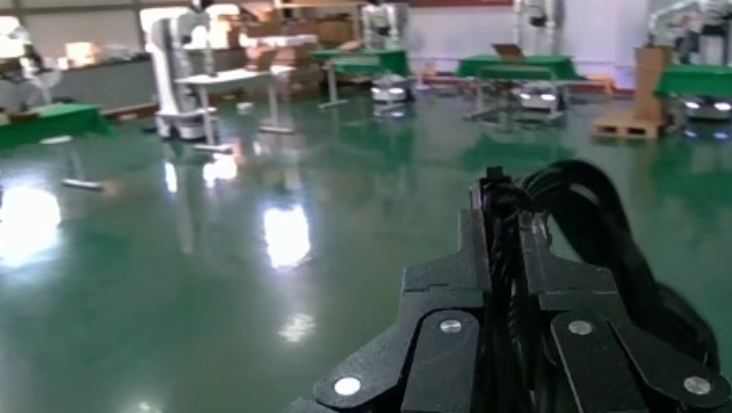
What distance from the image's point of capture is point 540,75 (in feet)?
27.460

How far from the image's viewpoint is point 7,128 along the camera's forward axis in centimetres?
606.6

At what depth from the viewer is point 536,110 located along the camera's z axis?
28.576ft

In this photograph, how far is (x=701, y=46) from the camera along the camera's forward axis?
302.50 inches
